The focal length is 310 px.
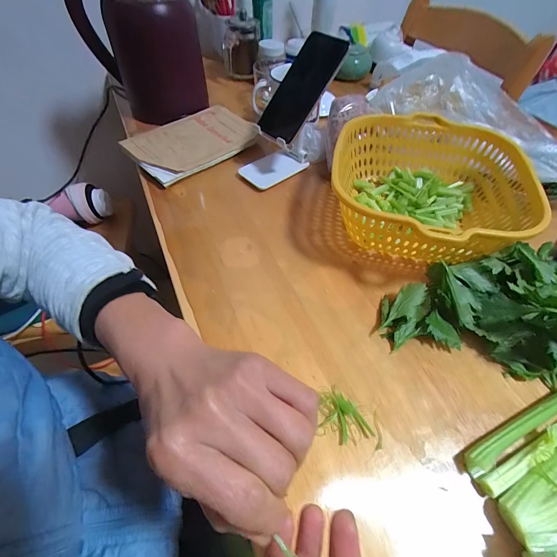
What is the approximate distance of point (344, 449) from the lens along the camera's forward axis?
26.8cm

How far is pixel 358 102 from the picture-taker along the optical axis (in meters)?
0.511

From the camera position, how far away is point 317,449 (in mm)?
266

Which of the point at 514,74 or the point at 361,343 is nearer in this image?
the point at 361,343

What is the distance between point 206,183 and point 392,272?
0.322 metres

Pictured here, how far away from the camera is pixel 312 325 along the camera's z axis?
0.343m

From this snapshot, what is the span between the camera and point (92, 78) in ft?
2.305

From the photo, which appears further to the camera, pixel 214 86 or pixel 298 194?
pixel 214 86

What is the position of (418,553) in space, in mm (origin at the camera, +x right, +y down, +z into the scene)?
(104, 203, 231)

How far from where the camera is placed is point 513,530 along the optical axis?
224 millimetres

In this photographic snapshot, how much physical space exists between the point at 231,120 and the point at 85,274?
46.5 cm

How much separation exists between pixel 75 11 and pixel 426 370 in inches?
31.76

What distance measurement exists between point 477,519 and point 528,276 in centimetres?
24.0

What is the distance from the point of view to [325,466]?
0.848 ft

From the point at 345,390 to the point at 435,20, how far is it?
3.742 feet

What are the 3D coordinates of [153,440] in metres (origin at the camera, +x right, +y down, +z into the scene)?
(-0.057, 0.074, 0.143)

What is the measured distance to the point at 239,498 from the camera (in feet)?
0.446

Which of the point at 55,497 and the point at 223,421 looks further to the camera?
the point at 55,497

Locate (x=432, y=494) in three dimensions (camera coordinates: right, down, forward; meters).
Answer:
(0.123, 0.173, 0.251)

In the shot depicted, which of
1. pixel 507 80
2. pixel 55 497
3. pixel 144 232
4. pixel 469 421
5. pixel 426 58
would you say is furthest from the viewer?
pixel 144 232

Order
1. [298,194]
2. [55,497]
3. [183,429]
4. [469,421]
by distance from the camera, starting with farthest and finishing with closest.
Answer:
[298,194] → [469,421] → [55,497] → [183,429]

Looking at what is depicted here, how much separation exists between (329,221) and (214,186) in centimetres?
19.7

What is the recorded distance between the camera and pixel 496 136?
434 mm
